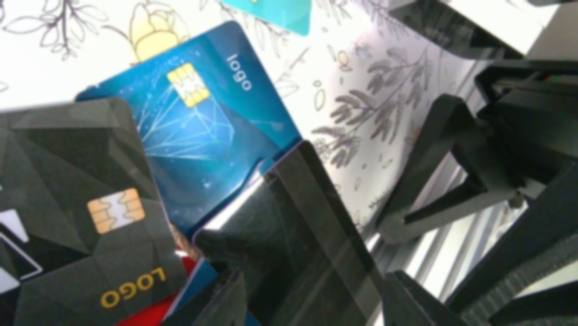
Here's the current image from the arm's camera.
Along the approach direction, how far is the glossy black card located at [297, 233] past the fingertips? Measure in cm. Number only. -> 2.5
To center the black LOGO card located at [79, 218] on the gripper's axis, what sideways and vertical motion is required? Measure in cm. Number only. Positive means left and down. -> 5.7, -3.0
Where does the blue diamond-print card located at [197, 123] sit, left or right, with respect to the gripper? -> left
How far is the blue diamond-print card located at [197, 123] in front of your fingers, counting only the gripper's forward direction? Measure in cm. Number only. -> 1.8
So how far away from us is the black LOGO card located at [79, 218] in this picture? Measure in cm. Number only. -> 7.5
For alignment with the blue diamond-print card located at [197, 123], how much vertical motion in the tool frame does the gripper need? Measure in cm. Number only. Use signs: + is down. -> -4.5
